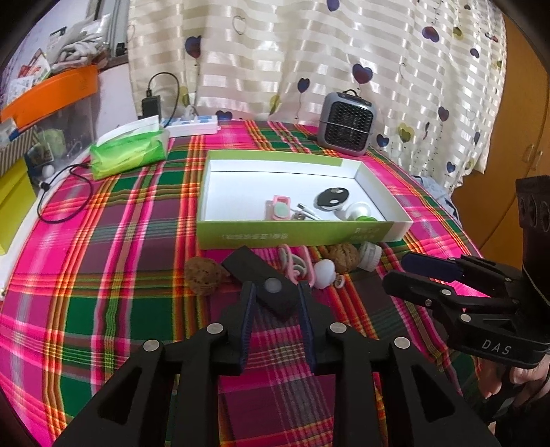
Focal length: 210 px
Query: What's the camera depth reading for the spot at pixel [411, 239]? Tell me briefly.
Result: It's 9.9 inches away.
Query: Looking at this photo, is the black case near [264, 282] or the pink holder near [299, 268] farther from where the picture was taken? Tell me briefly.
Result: The pink holder, by depth.
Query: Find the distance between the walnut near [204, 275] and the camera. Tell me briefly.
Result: 5.7 inches.
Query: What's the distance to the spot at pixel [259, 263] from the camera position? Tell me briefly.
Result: Depth: 6.4 inches.
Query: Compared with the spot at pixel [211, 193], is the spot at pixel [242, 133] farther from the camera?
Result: yep
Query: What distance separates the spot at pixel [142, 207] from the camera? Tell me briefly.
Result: Close to 8.6 inches.
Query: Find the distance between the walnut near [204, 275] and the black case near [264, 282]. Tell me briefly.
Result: I get 1.7 inches.
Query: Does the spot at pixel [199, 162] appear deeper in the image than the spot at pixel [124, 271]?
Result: yep
